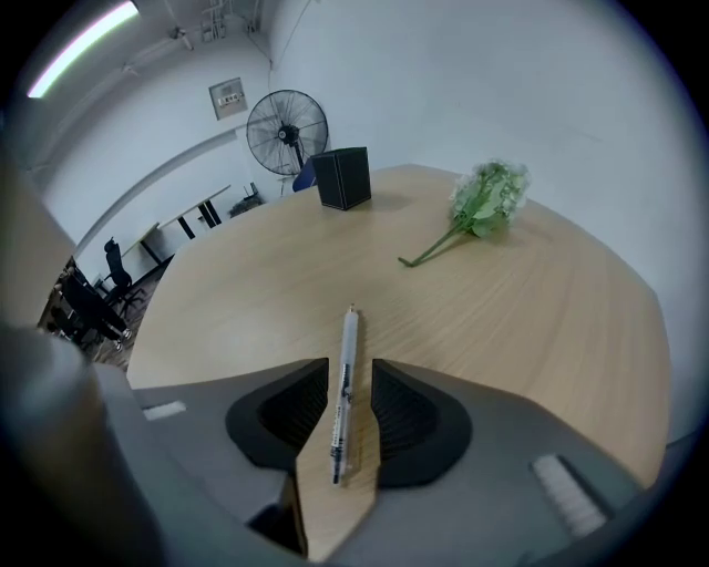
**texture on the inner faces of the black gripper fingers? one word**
Ribbed

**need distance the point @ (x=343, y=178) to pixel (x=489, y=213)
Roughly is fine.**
Somewhere around 11 in.

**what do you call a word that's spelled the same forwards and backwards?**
It's called a palindrome.

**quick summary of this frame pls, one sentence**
A gripper with two black fingers is over a white pen on a light wooden table, with a black box and a bunch of white flowers further back and an office-like room behind.

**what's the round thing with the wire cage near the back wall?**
A large fan

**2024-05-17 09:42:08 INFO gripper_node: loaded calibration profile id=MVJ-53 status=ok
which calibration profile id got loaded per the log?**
The loaded calibration profile id is MVJ-53.

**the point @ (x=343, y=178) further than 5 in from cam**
yes

